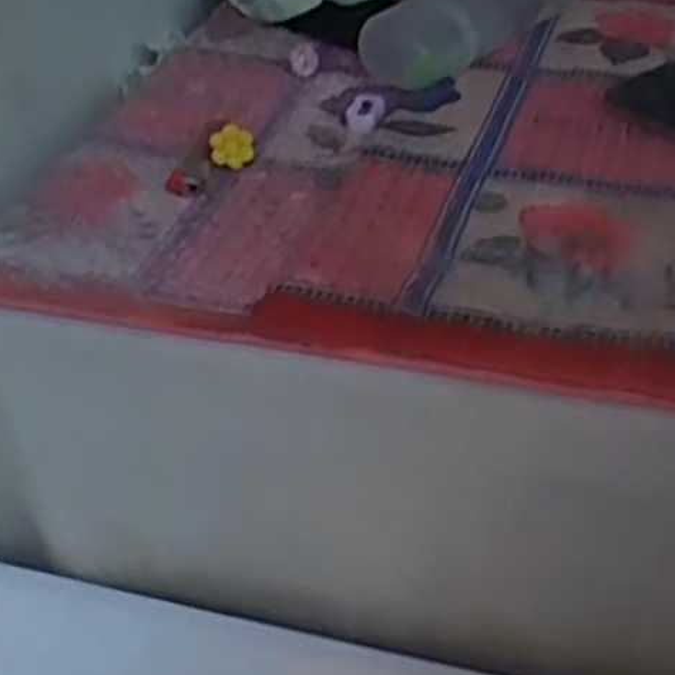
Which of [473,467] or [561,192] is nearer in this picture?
[473,467]

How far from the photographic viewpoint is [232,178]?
694 millimetres

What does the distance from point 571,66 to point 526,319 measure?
1.065ft

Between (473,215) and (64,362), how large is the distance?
243mm

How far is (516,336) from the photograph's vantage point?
1.719 feet

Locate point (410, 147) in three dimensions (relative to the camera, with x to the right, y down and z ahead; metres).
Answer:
(0.047, -0.122, 0.694)

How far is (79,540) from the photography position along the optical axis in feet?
2.216

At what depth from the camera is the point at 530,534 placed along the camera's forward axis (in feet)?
1.789

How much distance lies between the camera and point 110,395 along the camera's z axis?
599 mm

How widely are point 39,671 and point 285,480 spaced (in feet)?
0.650

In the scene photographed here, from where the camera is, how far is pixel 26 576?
0.676 metres

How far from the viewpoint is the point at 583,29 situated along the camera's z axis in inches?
32.28

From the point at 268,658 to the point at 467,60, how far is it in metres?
0.444

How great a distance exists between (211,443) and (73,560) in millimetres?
154

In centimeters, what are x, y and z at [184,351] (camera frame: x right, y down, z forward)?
(-7.9, 0.7, 55.9)

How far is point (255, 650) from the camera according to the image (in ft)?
1.986

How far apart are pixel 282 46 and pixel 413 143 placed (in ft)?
0.768

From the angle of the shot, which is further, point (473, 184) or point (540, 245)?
point (473, 184)

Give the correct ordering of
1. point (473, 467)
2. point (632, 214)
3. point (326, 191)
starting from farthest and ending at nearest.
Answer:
1. point (326, 191)
2. point (632, 214)
3. point (473, 467)

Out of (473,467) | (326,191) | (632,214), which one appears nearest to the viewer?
(473,467)

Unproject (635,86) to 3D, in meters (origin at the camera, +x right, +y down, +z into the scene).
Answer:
(0.203, -0.171, 0.729)

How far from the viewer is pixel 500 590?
1.873ft
